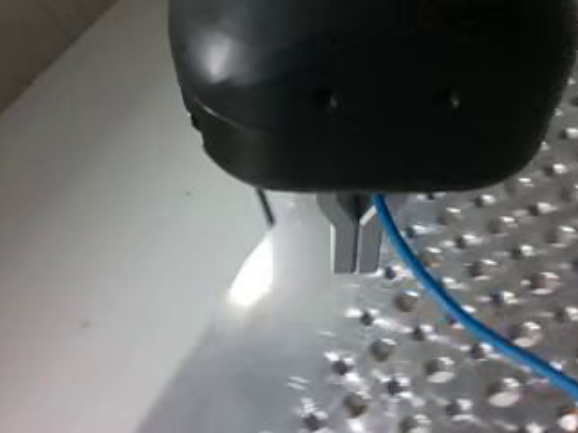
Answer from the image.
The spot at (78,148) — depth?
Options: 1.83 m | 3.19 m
1.83 m
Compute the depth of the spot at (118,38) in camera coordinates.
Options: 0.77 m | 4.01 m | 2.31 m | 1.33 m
2.31 m
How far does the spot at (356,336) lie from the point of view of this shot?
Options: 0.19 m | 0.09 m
0.19 m
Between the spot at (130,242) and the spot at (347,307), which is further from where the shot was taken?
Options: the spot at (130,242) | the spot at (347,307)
the spot at (130,242)
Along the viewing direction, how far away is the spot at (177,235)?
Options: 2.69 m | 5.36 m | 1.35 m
1.35 m
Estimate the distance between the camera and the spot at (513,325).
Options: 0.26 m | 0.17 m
0.17 m
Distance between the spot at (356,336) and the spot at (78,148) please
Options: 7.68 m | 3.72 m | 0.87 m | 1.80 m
1.80 m
